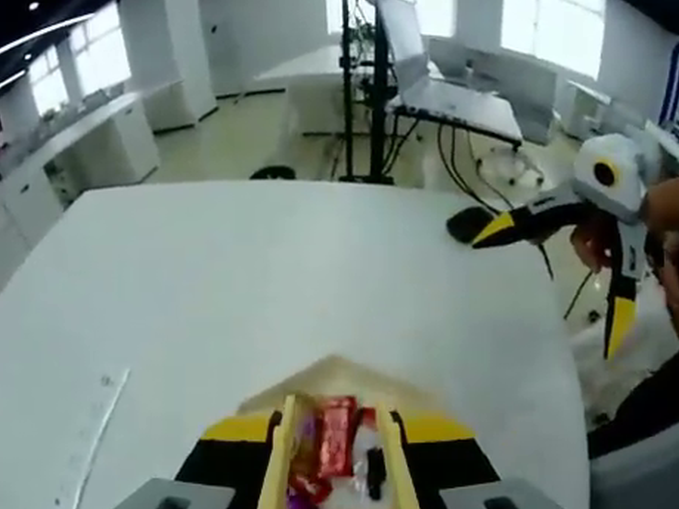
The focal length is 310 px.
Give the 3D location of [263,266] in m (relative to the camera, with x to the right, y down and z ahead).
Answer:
(-0.112, 0.017, 0.451)

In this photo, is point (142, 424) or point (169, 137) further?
point (169, 137)

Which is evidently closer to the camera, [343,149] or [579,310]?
[579,310]

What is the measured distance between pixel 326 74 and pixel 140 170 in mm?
1912

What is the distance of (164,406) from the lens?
28.9 centimetres

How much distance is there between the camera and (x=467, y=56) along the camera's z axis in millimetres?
3240

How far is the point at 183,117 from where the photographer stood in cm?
334.8

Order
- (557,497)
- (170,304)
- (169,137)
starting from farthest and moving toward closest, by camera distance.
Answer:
(169,137) > (170,304) > (557,497)

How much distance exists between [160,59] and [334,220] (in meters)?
4.00

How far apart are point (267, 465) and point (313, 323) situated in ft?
1.01

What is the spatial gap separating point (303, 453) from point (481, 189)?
2.18m

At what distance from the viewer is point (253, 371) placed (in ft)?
1.07

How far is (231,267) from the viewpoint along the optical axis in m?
0.45

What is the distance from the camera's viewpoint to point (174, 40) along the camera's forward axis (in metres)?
2.71

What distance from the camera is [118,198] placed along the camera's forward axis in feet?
2.19

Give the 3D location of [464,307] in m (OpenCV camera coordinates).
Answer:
(0.163, 0.067, 0.380)

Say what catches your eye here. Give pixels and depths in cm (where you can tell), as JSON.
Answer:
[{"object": "grey chair", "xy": [650, 508]}, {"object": "laptop", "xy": [403, 42], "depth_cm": 54.2}, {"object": "red wrapped bar", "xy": [338, 430], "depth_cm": 24.8}, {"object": "pale hexagonal tray", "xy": [340, 369], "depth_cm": 30.6}]

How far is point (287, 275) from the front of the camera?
17.14 inches
